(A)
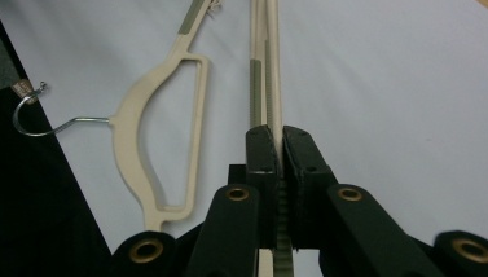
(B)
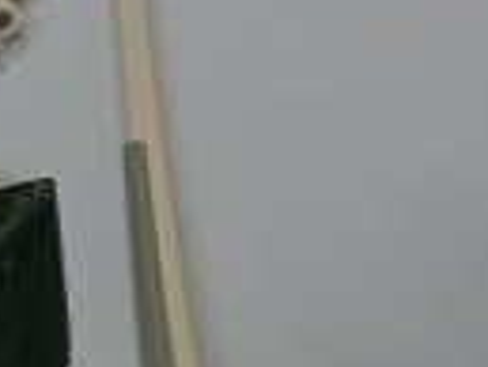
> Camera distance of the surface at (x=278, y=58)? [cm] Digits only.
33.7
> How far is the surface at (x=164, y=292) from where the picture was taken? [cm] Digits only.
25.8
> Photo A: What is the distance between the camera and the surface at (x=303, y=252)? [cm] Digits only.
20.9
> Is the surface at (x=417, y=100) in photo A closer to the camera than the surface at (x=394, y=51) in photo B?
Yes.
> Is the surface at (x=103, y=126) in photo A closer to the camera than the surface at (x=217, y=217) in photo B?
Yes.
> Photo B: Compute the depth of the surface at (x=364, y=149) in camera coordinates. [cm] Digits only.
30.0
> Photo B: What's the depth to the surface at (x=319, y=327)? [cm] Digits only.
25.1
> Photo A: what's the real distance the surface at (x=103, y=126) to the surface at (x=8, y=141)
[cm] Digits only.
14.1
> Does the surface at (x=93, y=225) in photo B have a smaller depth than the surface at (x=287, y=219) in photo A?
No.
